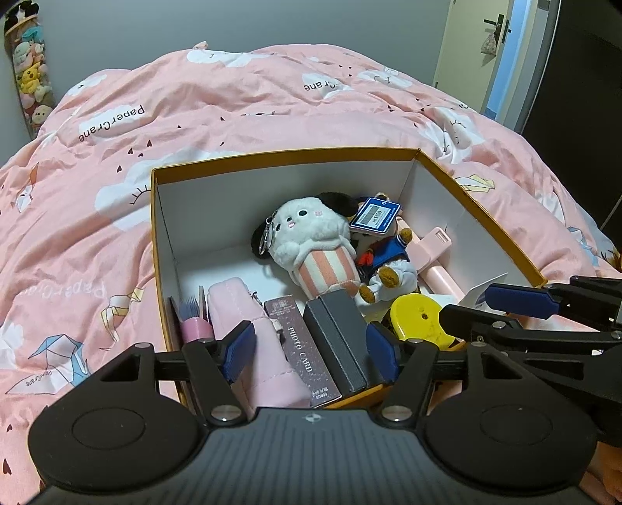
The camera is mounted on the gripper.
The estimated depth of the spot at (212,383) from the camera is 3 in.
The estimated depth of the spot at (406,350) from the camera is 4 in.
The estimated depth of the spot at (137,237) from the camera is 13 in.
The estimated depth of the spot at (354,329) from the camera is 7 in.
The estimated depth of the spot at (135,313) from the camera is 11 in.
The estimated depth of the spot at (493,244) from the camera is 10 in.
